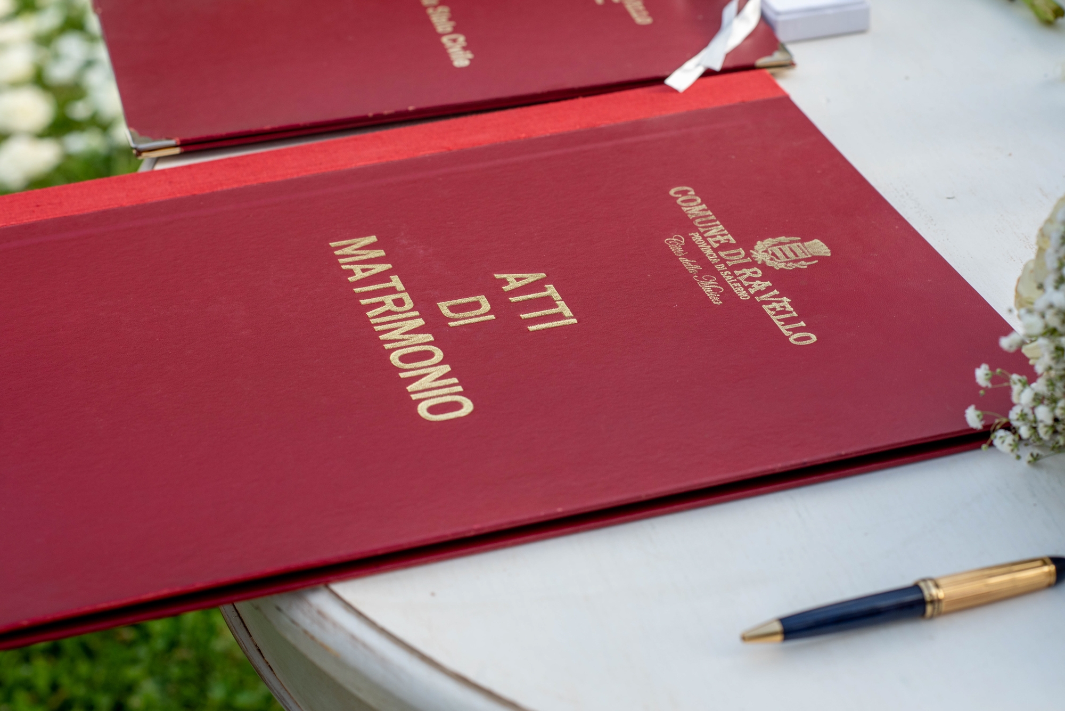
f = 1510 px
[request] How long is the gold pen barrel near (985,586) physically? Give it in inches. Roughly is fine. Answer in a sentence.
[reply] The physical length of the gold pen barrel near (985,586) comes to roughly 2 inches.
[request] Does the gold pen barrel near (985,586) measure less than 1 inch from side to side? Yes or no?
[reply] yes
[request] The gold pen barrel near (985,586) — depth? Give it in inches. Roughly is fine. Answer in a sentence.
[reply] The camera is separated from the gold pen barrel near (985,586) by 21 inches.
